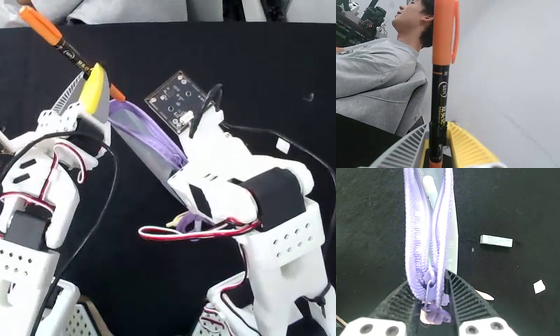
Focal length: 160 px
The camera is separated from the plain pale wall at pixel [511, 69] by 77 centimetres.
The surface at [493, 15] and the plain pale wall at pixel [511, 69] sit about 35 centimetres from each other.
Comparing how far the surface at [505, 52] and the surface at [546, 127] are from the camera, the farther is the surface at [505, 52].
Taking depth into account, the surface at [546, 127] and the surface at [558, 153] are 10 centimetres apart.
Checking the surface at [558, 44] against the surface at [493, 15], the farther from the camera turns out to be the surface at [493, 15].
